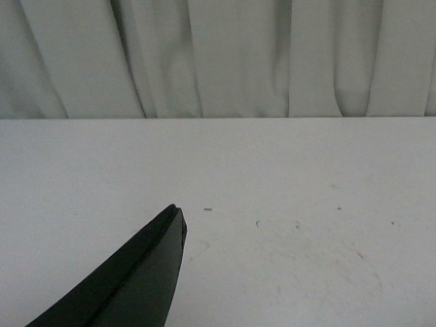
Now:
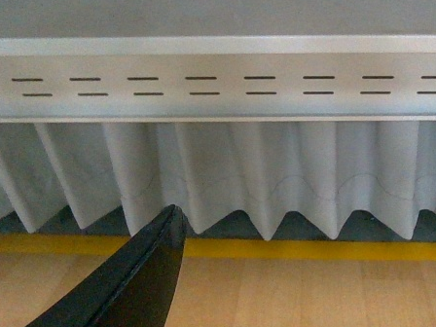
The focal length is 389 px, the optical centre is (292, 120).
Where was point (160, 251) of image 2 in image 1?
on the gripper
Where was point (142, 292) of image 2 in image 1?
on the gripper
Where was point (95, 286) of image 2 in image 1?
on the gripper
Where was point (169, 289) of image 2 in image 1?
on the gripper
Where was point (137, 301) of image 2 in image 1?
on the gripper
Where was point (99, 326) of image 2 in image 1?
on the gripper
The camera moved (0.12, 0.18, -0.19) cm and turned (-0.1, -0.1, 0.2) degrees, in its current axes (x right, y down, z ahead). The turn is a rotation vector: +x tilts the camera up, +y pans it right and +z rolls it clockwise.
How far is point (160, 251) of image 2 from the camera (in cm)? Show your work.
Match in image 1: it moves with the camera, so can't triangulate
Depth: about 8.3 cm
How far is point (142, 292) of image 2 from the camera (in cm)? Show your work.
Match in image 1: it moves with the camera, so can't triangulate
Depth: about 7.7 cm
